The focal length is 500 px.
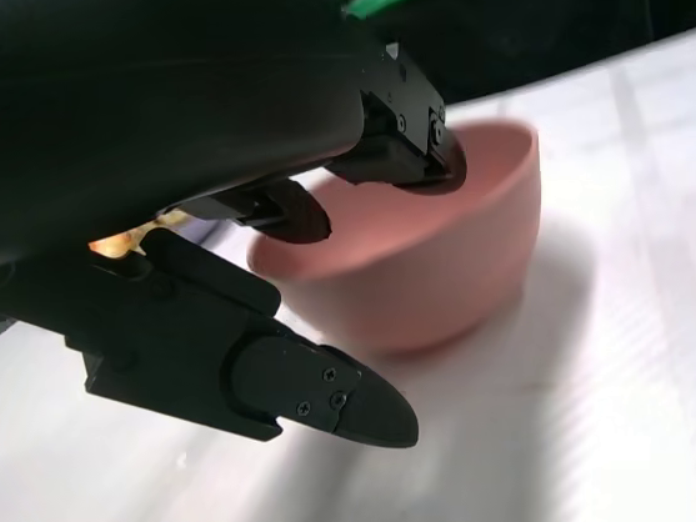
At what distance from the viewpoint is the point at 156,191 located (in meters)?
0.066

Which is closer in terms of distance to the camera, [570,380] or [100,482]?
[570,380]

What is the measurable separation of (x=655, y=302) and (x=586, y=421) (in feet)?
0.184

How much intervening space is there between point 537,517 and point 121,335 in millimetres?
108

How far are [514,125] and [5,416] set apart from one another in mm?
378

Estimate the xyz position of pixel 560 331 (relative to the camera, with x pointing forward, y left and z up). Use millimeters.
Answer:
(175, -77, -26)

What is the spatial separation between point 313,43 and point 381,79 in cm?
3.3

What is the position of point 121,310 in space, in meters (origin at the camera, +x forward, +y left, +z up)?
(0.086, 0.038, -0.008)

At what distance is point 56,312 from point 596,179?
260 millimetres

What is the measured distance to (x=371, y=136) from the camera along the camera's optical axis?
123 mm

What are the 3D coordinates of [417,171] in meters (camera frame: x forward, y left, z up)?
(0.138, -0.020, 0.025)

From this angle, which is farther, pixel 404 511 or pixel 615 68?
pixel 615 68

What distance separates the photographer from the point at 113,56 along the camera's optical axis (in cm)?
6.0

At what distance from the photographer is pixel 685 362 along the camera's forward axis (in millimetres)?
140

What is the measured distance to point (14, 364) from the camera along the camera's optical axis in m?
0.445

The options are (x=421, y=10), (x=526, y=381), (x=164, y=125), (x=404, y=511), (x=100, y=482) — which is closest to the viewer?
(x=164, y=125)

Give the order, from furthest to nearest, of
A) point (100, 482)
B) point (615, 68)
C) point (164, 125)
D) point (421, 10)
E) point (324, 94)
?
1. point (421, 10)
2. point (615, 68)
3. point (100, 482)
4. point (324, 94)
5. point (164, 125)

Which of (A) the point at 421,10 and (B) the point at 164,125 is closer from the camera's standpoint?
(B) the point at 164,125

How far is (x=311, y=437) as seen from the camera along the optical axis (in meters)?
0.188

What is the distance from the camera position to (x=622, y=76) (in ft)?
1.254

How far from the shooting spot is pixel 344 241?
10.08 inches

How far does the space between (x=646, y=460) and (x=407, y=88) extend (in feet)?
0.373

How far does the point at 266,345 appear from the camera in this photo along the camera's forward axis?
0.102 metres
